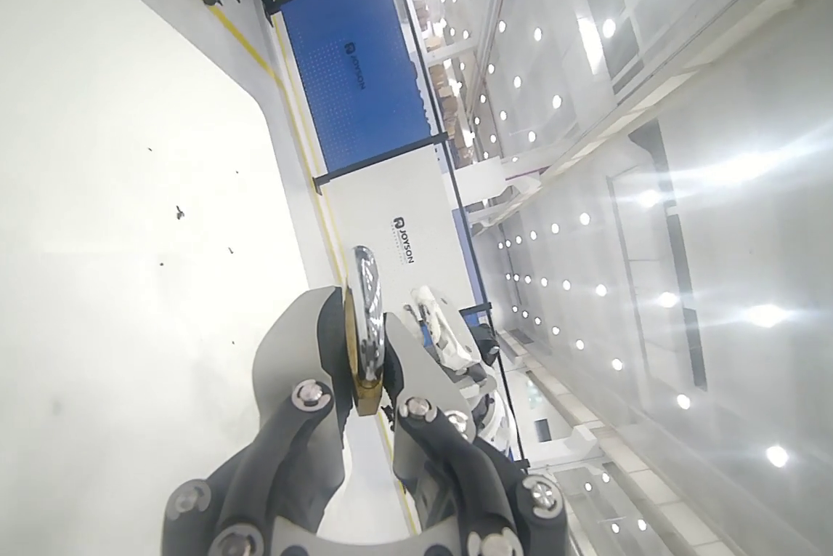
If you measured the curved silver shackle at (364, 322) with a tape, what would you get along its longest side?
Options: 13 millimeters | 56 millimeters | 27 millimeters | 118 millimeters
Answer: 56 millimeters
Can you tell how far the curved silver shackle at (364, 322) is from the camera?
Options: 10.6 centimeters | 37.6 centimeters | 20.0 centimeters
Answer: 10.6 centimeters
